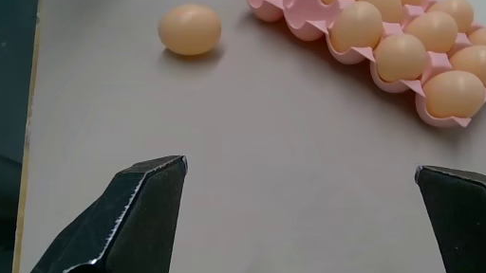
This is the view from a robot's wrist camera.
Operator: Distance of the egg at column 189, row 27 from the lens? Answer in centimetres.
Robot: Around 27.8 centimetres.
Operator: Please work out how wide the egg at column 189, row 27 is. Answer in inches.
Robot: 1.9 inches wide.
